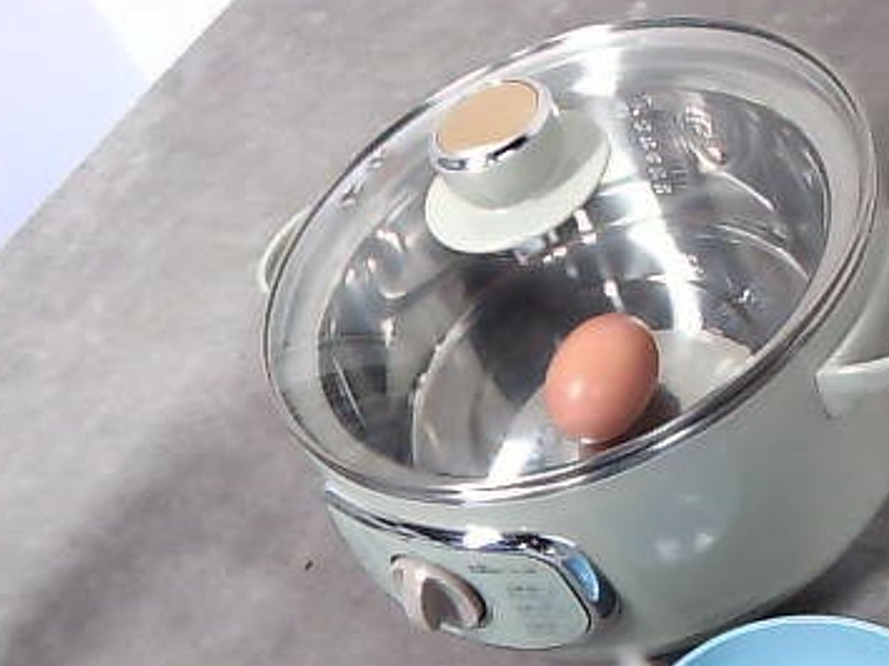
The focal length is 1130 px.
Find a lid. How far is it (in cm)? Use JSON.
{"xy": [669, 174], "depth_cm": 45.7}
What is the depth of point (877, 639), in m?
0.364
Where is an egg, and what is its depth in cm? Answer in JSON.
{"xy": [602, 369], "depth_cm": 43.7}
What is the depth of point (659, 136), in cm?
44.8
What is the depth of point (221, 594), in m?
0.579
